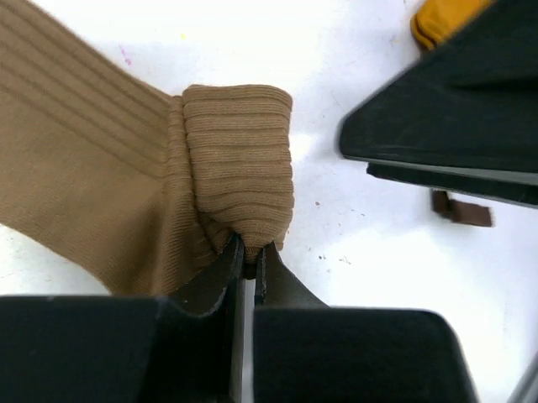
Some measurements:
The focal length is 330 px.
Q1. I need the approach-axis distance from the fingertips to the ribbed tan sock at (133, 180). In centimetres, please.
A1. Looks like 1.3 centimetres.

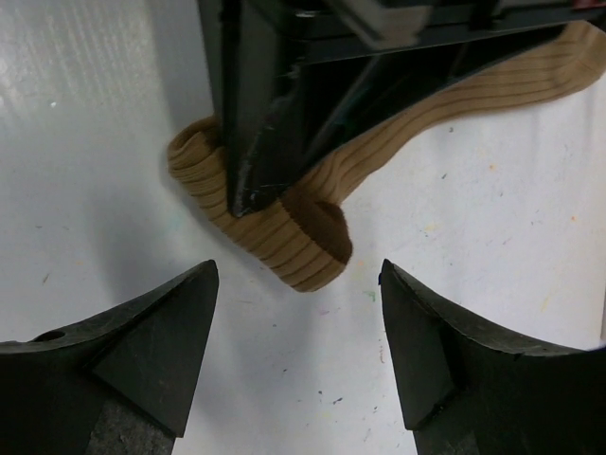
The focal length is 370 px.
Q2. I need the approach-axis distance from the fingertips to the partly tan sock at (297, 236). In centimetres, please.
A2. Looks like 1.1 centimetres.

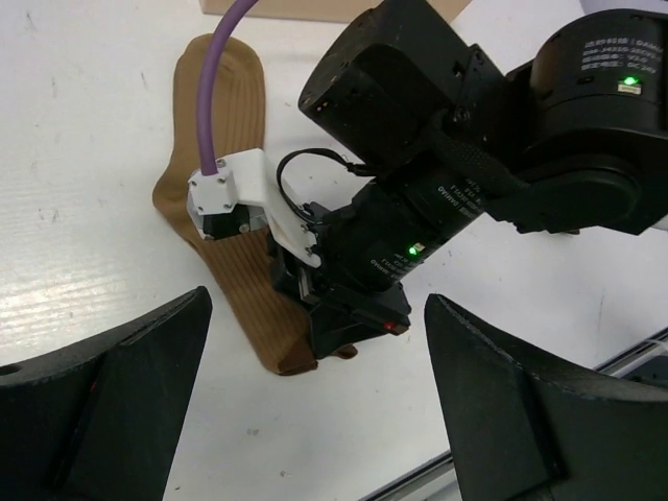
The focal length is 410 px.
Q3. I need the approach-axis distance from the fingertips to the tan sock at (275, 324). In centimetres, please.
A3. Looks like 8.3 centimetres.

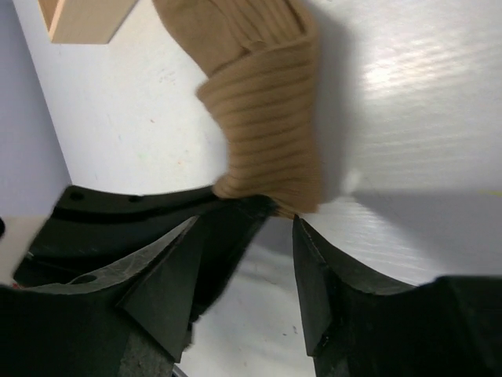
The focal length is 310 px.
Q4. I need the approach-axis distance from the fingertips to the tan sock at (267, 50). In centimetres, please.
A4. Looks like 4.5 centimetres.

